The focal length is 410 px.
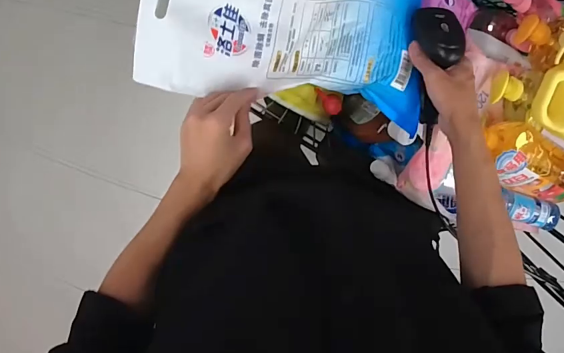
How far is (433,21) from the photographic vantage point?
466 mm

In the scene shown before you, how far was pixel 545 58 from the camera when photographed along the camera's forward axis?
535 mm

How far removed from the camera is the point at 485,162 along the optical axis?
1.381 feet

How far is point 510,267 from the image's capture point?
39.6cm

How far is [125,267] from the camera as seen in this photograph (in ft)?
1.362

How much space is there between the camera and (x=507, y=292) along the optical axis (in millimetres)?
372

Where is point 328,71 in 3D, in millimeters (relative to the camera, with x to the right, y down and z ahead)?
(56, -128, 491)

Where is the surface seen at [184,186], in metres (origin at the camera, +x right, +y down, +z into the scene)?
(-0.109, 0.013, 0.454)

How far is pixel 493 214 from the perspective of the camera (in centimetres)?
40.5

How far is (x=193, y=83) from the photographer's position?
0.508 meters

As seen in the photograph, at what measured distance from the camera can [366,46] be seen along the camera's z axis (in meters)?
0.482

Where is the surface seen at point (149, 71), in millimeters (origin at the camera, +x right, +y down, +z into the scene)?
(-175, -128, 502)
